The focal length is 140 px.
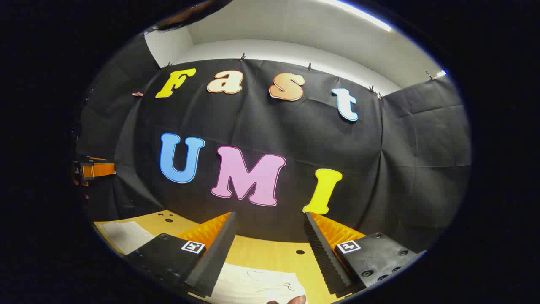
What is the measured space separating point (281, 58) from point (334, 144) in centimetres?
91.1

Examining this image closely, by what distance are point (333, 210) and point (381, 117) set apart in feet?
3.039

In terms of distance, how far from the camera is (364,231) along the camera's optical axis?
712 millimetres

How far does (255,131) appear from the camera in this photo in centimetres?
74.9

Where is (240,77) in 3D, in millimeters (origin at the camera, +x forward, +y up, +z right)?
(765, 601, -211)

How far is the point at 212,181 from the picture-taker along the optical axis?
72.1cm

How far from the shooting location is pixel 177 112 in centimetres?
71.6

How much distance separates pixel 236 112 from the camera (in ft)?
2.449

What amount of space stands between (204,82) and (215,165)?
0.662 meters

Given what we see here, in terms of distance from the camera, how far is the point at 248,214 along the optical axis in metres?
0.743

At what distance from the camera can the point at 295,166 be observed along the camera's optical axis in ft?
2.468

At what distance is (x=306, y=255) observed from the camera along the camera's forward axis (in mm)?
604

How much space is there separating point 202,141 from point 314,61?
46.97 inches

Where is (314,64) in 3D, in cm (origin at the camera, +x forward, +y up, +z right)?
(88.8, 90.0, 37.6)

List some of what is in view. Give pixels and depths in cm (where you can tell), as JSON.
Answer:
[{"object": "table", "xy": [270, 253], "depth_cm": 62.1}, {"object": "trousers", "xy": [253, 285]}]
